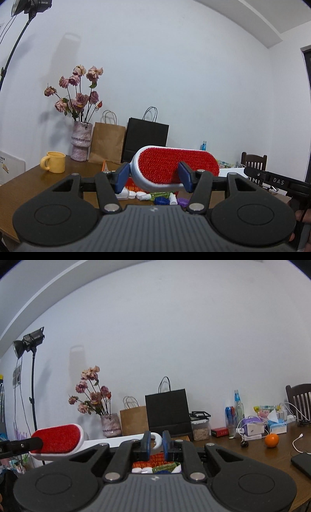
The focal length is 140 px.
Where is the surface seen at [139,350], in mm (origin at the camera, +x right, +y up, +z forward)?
(-122, 367, 1015)

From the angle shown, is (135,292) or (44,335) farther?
(135,292)

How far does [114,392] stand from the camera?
1.046 metres

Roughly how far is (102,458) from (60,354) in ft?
5.037

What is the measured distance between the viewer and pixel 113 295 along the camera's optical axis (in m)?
1.085

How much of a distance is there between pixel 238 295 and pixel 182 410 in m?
1.137

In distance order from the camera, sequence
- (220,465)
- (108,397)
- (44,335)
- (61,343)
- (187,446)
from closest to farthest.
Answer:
(220,465) → (187,446) → (108,397) → (44,335) → (61,343)

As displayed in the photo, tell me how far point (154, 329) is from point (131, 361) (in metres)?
0.299

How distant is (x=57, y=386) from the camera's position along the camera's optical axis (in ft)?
3.880

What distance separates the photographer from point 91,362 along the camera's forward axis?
1.100m

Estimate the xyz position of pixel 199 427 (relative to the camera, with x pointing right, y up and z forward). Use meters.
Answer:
(0.261, -0.165, 0.826)

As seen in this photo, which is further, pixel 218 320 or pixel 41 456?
pixel 218 320

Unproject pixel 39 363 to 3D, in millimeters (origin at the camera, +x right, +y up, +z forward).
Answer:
(-1394, 448, 1275)

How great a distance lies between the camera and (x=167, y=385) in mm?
967

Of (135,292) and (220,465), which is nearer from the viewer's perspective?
(220,465)

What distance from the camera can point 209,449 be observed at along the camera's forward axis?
83mm

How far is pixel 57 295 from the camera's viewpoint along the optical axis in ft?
3.993

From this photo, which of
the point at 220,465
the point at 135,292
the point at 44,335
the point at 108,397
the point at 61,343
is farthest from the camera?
the point at 61,343

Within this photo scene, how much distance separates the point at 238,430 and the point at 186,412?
0.317m

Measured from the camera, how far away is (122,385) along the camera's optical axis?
3.394ft

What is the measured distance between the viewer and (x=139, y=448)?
9.5cm

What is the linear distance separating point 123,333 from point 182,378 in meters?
0.592

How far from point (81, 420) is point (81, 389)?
342 mm
